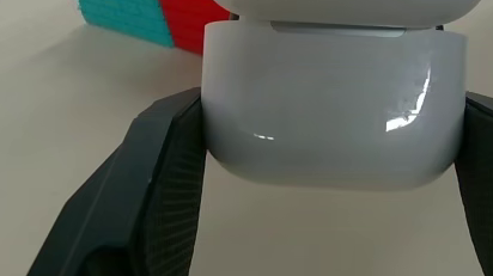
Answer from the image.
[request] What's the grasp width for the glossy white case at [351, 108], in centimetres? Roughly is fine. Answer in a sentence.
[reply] The physical width of the glossy white case at [351, 108] comes out to 3 cm.
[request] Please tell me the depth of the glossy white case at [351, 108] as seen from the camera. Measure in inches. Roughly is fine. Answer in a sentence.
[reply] From where the picture was taken, the glossy white case at [351, 108] is about 3 in away.
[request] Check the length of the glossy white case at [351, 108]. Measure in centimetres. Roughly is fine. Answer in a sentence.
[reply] A ruler laid along the glossy white case at [351, 108] would read about 5 cm.
